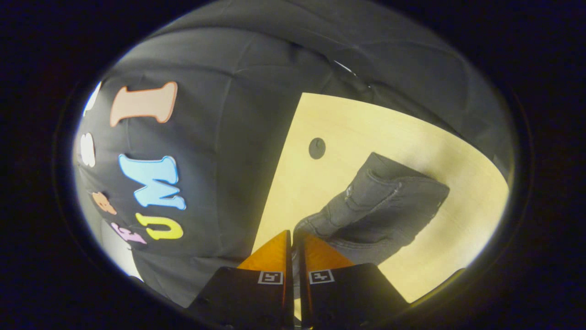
The image puts the spot at pixel (396, 130) at a depth of 8.0 in.
Of the spot at pixel (306, 66) and the spot at pixel (279, 266), the lower depth value goes to the spot at pixel (279, 266).
The distance between the lens and the spot at pixel (250, 215) is 29.5 in.
The spot at pixel (251, 91) has a depth from the camera of 17.0 in.
Between the spot at pixel (311, 153) and the spot at pixel (293, 169), the nearer to the camera turns out to be the spot at pixel (311, 153).
